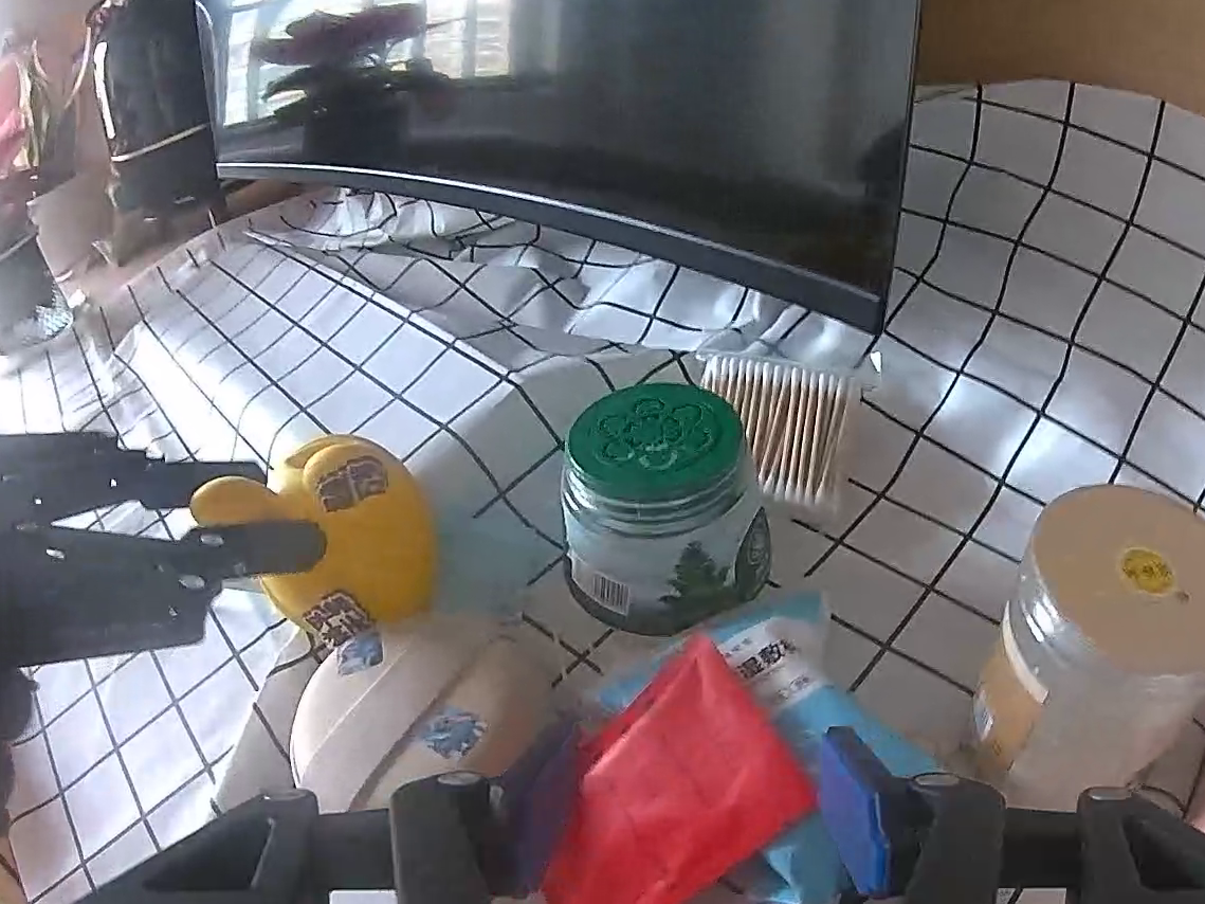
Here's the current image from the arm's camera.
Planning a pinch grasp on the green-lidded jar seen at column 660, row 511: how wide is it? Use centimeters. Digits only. 7.4
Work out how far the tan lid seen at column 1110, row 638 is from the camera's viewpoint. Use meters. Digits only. 0.190
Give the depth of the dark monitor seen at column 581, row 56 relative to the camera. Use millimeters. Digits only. 334
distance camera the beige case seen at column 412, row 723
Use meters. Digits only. 0.243
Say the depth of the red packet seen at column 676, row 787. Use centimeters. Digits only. 23.1
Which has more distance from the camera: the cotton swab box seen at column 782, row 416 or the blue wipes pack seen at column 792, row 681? cotton swab box
